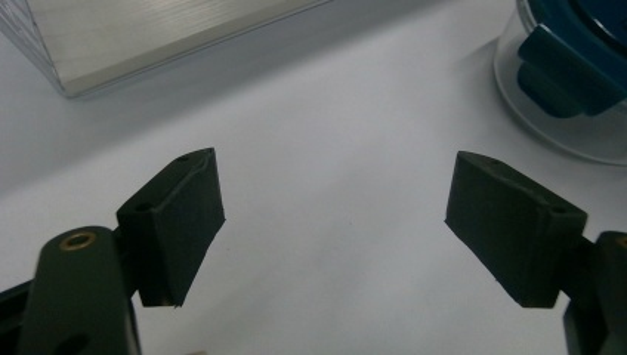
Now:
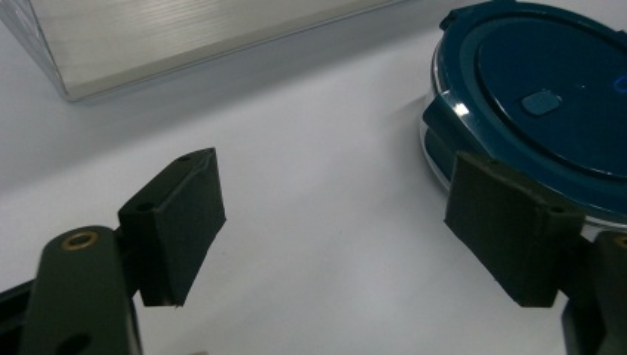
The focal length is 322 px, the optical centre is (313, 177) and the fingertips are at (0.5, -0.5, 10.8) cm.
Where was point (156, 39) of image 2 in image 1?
[151, 27]
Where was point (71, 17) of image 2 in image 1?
[65, 9]
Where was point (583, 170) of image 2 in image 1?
out of view
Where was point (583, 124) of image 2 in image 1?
out of view
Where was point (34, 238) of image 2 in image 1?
[37, 239]
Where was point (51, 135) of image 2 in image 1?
[50, 133]
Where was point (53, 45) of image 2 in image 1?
[48, 39]
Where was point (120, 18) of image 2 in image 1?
[114, 7]
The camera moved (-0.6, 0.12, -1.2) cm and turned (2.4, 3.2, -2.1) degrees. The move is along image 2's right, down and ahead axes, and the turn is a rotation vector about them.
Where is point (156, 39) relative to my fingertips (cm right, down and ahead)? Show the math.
In image 1: (151, 27)
Lens distortion: small
With the camera's turn undone = (151, 27) rotated by (-2.4, -3.2, 2.1) degrees = (137, 33)
Disparity in x = 137 − 156 = -19 px
Pixels from centre = 137 − 313 = -176 px
Depth = (focal length × move right − pixels from centre × move ahead) / disparity = (322 × (-0.6) − (-176) × (-1.2)) / (-19) = (-193.2 − 211.2) / (-19) = -404.4 / (-19) = 21.3 cm
Right of the camera ≈ -10.5 cm
Down from the camera ≈ -9.3 cm
From the fingertips = (right, down, depth) − fingertips = (-10.5, -9.3, 21.3) − (0.5, -0.5, 10.8) = (-11.0, -8.8, 10.5) cm
Is that point where the fingertips would close? no
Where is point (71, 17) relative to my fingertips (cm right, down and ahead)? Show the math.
In image 1: (65, 9)
Lens distortion: small
With the camera's turn undone = (65, 9) rotated by (-2.4, -3.2, 2.1) degrees = (47, 9)
Disparity in x = 47 − 71 = -24 px
Pixels from centre = 47 − 313 = -266 px
Depth = (focal length × move right − pixels from centre × move ahead) / disparity = (322 × (-0.6) − (-266) × (-1.2)) / (-24) = (-193.2 − 319.2) / (-24) = -512.4 / (-24) = 21.3 cm
Right of the camera ≈ -16.2 cm
Down from the camera ≈ -10.8 cm
From the fingertips = (right, down, depth) − fingertips = (-16.2, -10.8, 21.3) − (0.5, -0.5, 10.8) = (-16.7, -10.3, 10.5) cm
Is that point where the fingertips would close? no
